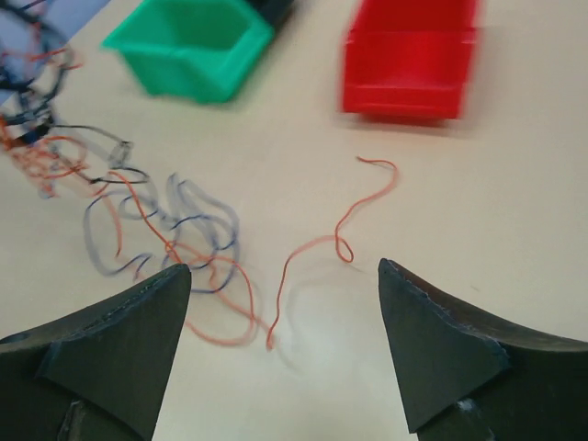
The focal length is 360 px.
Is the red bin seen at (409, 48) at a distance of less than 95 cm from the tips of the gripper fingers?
Yes.
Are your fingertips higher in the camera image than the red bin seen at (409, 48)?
No.
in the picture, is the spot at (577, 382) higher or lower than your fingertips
Lower.
